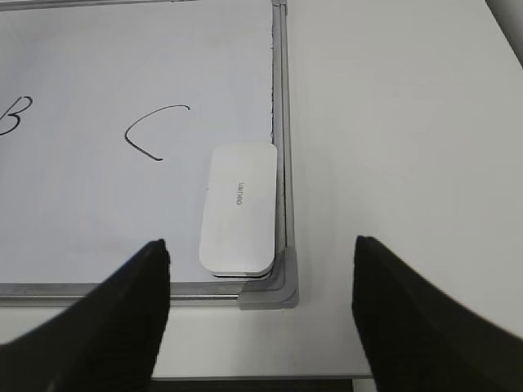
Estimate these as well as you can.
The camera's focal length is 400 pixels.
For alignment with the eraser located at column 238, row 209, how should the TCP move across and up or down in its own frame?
left by 1.5 cm, down by 9.3 cm
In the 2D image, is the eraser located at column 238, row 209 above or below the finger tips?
above
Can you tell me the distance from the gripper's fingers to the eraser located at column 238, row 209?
about 22.8 cm
